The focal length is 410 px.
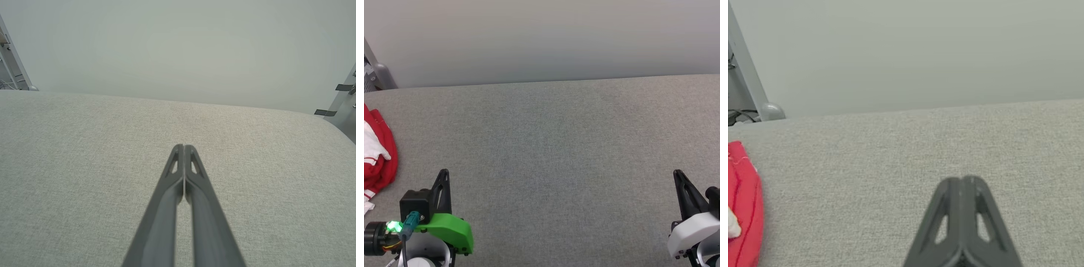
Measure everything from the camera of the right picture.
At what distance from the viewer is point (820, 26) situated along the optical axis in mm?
681

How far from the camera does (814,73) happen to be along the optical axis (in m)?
0.73

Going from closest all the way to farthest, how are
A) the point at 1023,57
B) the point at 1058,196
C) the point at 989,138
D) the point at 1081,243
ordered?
the point at 1081,243 → the point at 1058,196 → the point at 989,138 → the point at 1023,57

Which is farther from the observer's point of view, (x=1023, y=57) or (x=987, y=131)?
(x=1023, y=57)

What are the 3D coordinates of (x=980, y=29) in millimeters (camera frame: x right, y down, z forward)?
(115, -159, 634)

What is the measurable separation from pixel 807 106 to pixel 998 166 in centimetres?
50.7

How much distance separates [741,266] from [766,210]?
83 millimetres

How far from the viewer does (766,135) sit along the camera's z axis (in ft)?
1.54

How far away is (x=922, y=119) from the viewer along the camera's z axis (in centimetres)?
45.0

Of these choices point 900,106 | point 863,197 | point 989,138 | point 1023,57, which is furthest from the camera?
point 900,106

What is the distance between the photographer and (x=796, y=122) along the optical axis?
49.9 cm

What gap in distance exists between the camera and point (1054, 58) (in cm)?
63.8

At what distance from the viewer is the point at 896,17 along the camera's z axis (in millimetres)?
649

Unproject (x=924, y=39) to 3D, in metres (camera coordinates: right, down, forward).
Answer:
(0.031, -0.149, 0.661)

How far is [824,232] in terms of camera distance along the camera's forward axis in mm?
312

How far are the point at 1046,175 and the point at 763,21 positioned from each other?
0.55 meters

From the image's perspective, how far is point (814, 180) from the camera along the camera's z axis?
370 mm

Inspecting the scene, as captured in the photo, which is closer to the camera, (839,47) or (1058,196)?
(1058,196)

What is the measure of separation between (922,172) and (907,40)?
36.1 centimetres

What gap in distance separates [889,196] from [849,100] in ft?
1.45

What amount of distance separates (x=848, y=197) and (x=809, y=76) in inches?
17.43

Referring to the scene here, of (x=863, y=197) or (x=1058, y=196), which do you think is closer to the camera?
(x=1058, y=196)

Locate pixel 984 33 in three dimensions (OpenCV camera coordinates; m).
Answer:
(0.122, -0.155, 0.636)
